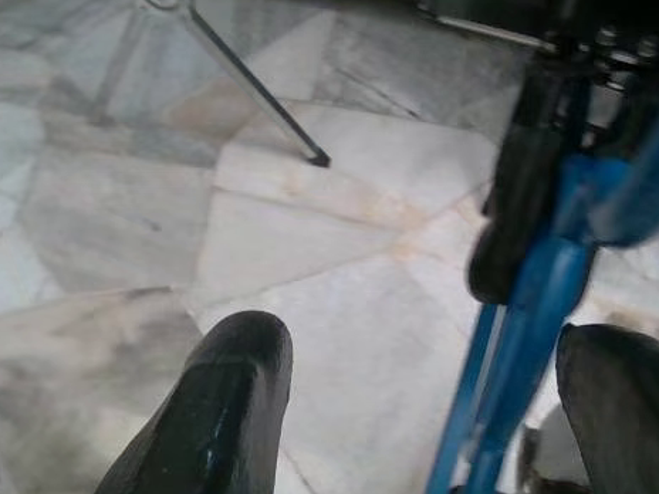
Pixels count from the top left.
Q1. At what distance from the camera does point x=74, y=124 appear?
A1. 108.0 centimeters.

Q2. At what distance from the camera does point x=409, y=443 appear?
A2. 78.4 centimeters.

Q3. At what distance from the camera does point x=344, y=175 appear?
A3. 101.8 centimeters.

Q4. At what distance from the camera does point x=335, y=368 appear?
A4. 84.2 centimeters.

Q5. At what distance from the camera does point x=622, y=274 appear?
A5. 92.2 centimeters.

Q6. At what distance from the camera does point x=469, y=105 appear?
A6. 110.0 centimeters.

